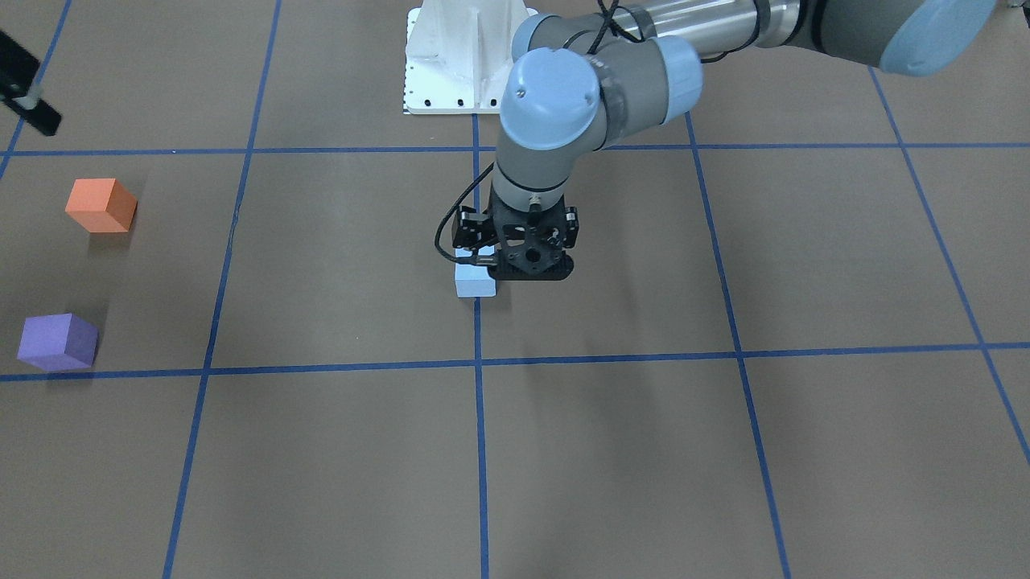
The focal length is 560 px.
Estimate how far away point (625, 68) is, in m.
0.47
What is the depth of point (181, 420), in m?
0.78
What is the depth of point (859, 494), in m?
0.78
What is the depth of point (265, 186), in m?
0.94
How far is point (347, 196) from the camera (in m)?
0.95
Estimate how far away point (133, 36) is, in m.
1.07
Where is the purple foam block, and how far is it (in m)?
(55, 342), 0.754 m
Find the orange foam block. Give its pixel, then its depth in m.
(99, 205), 0.842 m
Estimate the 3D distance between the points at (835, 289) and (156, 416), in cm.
105.6
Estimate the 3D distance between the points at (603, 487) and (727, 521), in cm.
17.0
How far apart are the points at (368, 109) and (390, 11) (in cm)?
25.9
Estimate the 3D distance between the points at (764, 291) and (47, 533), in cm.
107.3
